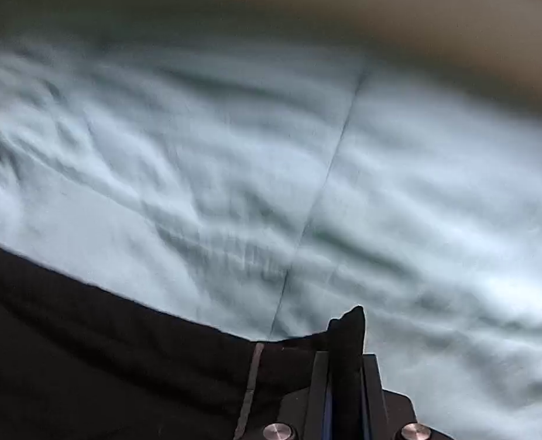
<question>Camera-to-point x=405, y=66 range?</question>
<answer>30.0 cm</answer>
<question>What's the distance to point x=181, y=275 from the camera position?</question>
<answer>20.9 cm</answer>
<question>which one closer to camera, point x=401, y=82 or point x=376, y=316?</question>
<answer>point x=376, y=316</answer>
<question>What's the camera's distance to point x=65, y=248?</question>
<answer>21.3 cm</answer>
